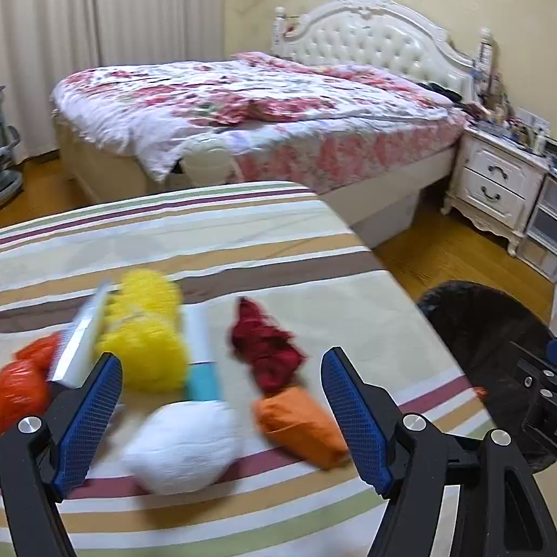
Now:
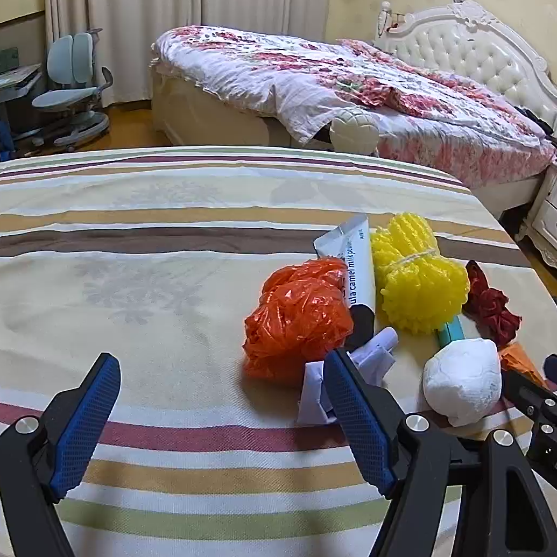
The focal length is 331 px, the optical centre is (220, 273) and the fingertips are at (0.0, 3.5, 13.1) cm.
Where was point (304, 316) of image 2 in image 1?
out of view
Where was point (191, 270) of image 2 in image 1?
out of view
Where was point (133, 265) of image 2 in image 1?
out of view
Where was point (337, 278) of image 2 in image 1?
[44, 356]
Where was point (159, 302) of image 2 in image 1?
out of view
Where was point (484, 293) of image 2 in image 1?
[250, 335]
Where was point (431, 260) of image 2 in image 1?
[128, 325]
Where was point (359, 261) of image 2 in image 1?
[78, 333]
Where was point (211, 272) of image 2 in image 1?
out of view
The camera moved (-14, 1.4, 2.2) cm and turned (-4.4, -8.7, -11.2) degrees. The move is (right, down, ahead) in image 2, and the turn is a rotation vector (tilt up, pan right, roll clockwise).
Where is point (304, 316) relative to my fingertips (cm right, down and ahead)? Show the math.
In image 1: out of view, so can't triangulate
Depth ≈ 13.7 cm
Right of the camera ≈ 3.6 cm
Down from the camera ≈ 1.9 cm
From the fingertips = (right, down, depth) − fingertips = (3.6, 1.9, 13.7) − (0.0, 3.5, 13.1) = (3.6, -1.6, 0.6) cm
Is that point where the fingertips would close? maybe
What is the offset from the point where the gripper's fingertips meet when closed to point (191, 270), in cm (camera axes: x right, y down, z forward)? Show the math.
In image 1: out of view, so can't triangulate
Depth ≈ 21.4 cm
Right of the camera = (x − centre x) × depth / focal length = (191 − 220) × 21.4 / 331 = -1.9 cm
Down from the camera = (y − centre y) × depth / focal length = (270 − 273) × 21.4 / 331 = -0.2 cm
From the fingertips = (right, down, depth) − fingertips = (-1.9, -0.2, 21.4) − (0.0, 3.5, 13.1) = (-1.9, -3.7, 8.3) cm
Is that point where the fingertips would close? no
